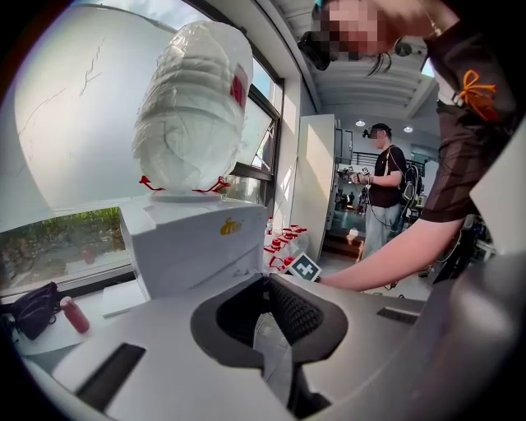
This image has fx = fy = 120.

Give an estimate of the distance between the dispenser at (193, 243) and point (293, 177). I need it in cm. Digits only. 140.4
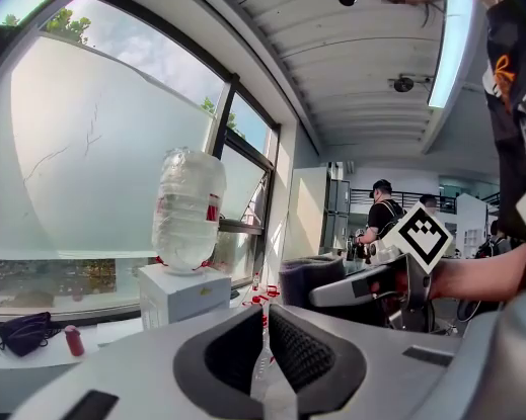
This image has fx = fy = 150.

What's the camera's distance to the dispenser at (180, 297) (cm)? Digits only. 40.3
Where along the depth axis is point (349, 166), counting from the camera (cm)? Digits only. 567.2
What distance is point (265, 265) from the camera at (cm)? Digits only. 177.4
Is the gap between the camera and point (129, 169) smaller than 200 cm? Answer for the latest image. Yes.
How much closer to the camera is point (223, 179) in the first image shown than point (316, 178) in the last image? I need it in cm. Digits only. 139.8
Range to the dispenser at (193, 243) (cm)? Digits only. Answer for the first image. 14.9
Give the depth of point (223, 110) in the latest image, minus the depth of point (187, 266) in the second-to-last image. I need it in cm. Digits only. 111.1
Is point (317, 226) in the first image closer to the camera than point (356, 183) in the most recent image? Yes.
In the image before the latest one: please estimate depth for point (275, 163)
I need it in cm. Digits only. 148.2
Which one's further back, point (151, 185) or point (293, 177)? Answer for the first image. point (293, 177)
